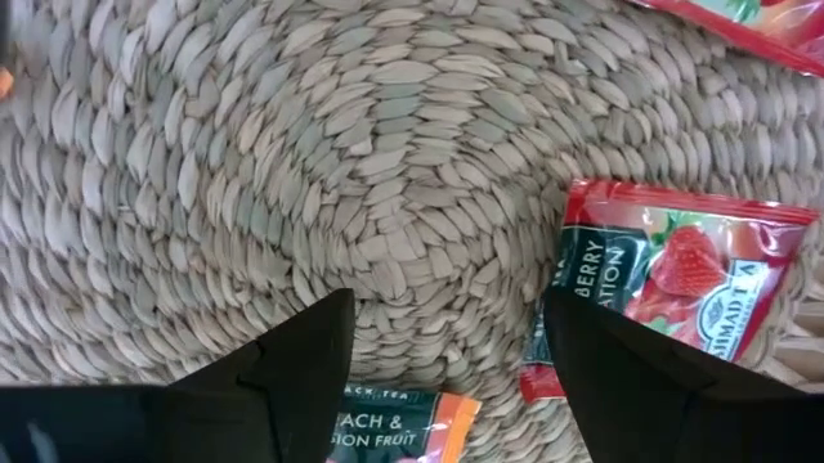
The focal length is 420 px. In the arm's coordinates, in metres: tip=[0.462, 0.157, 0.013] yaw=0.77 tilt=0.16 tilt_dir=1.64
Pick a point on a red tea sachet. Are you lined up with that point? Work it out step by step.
Red tea sachet: pixel (670, 277)
Spot straight below the gripper: (447, 294)
Error right in the image ≈ 0.059 m
Error up in the image ≈ 0.007 m
Image right, in the arm's axes = (cos(yaw), sin(yaw)) = (cos(0.77), sin(0.77)) = (0.718, 0.696)
Image up, in the arm's axes = (-sin(yaw), cos(yaw)) = (-0.696, 0.718)
Move = error right × image right + error up × image up = 0.059 × (0.718, 0.696) + 0.007 × (-0.696, 0.718) = (0.037, 0.046) m
Goal = tip + move = (0.462, 0.157) + (0.037, 0.046) = (0.499, 0.203) m
Length of the move = √(0.037² + 0.046²) = 0.059 m
Lined up (within 0.02 m)? 0.059 ≥ 0.02, so no
